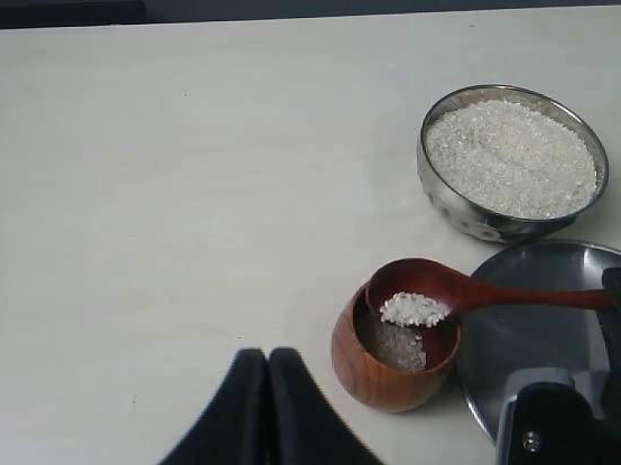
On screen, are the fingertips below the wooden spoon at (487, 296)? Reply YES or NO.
YES
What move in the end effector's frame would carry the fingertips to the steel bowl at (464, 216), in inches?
5.9 to the right, 2.1 down and 11.4 forward
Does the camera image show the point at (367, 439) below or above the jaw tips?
below
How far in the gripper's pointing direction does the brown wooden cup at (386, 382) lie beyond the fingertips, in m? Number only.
0.172
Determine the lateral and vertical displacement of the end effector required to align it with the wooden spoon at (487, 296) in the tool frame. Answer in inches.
5.1 to the right and 2.7 down
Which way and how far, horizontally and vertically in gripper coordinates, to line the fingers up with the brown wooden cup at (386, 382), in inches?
2.8 to the right and 4.6 down
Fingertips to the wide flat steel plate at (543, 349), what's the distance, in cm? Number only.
34.6
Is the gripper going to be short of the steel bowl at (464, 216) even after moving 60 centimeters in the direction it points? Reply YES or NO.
NO
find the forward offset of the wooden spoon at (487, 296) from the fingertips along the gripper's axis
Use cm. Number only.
19.0
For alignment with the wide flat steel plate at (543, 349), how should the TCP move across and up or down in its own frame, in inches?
7.9 to the right and 5.4 down
